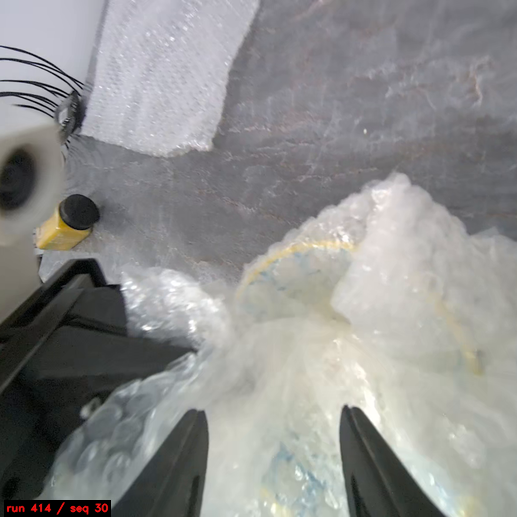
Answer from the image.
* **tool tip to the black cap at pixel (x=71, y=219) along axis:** 29.0 cm
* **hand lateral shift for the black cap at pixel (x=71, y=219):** Left by 26.4 cm
